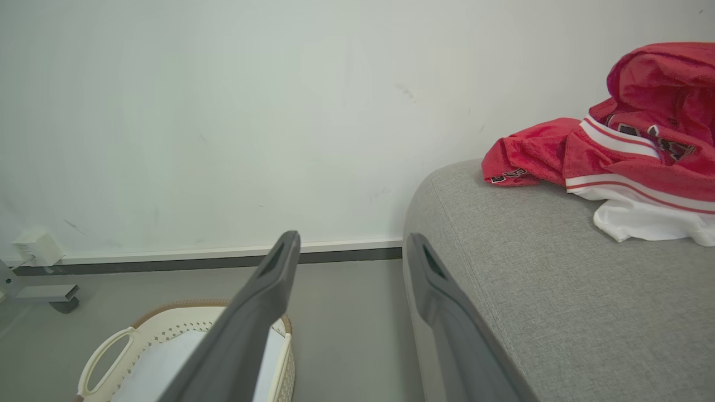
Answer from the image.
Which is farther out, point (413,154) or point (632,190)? Farther: point (413,154)
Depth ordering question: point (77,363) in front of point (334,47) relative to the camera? No
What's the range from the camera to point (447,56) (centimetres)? The depth is 48.9 cm.
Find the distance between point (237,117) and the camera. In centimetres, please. Close to 55.9 cm.
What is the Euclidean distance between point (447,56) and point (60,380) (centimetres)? Roughly 104.5 cm in a straight line.
